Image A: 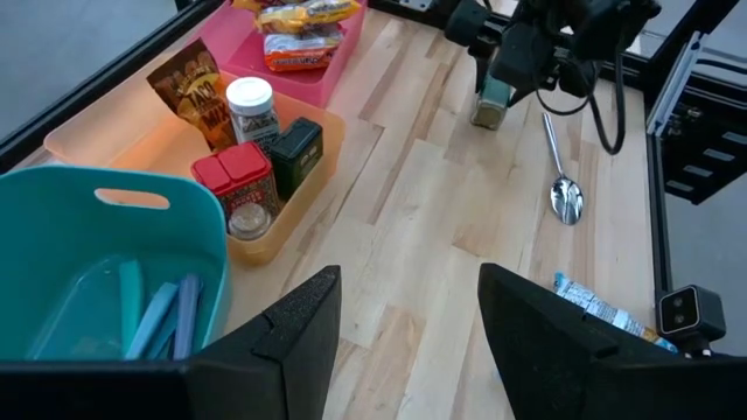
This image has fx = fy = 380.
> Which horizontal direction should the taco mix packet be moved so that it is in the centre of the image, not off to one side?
Right.
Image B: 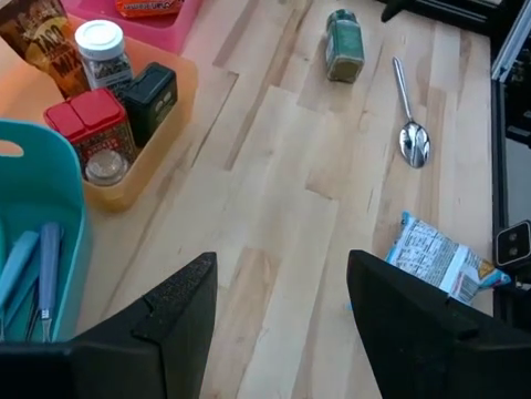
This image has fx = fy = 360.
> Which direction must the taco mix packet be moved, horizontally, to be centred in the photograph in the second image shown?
Right.
